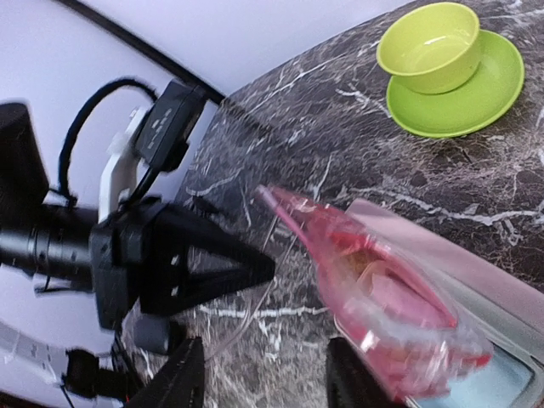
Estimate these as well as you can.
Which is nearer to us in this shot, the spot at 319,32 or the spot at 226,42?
the spot at 319,32
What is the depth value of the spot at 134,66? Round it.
0.70 m
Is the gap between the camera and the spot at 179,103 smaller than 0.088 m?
no
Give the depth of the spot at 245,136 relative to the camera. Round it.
0.55 m
